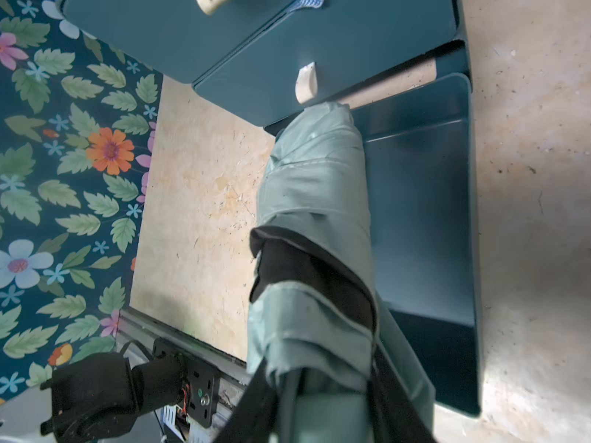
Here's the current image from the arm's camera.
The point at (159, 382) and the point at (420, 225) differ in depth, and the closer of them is the point at (420, 225).
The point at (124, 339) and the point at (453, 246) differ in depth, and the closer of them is the point at (453, 246).
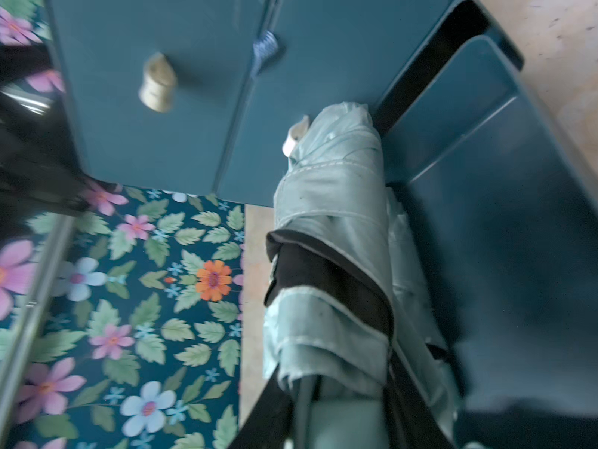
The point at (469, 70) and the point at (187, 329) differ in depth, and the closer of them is the point at (469, 70).
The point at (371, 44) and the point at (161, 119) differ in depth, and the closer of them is the point at (371, 44).
